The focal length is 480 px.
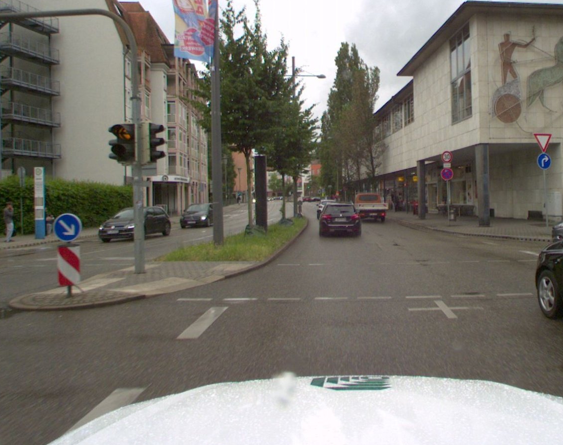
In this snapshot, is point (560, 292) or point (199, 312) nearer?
point (560, 292)

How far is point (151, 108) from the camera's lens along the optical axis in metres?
51.3

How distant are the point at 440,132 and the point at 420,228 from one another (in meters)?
5.66

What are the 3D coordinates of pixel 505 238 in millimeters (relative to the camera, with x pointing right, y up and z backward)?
(8504, -613, -17296)

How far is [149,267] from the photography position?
1143cm

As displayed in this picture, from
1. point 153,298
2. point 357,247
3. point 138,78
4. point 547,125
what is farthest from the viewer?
point 547,125

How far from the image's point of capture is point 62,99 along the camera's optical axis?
4734 centimetres

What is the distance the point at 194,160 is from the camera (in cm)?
6280

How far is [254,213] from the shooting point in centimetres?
1724

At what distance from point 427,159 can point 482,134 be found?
26.8 ft

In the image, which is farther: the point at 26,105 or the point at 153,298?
the point at 26,105

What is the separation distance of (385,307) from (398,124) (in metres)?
37.7

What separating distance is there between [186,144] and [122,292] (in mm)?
50802

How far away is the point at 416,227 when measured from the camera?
26.6m

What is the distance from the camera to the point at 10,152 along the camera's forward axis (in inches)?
1662

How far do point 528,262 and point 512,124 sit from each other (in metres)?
12.6

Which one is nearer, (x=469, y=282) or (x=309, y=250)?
(x=469, y=282)

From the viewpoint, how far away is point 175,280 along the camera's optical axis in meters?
9.51

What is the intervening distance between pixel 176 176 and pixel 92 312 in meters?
46.3

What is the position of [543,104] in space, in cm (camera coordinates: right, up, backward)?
(1219, 540, -2066)

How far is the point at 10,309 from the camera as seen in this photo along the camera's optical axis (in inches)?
307

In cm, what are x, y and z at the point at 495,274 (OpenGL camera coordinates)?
(421, -101, -903)

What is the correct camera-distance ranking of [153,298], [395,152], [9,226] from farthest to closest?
[395,152] > [9,226] > [153,298]
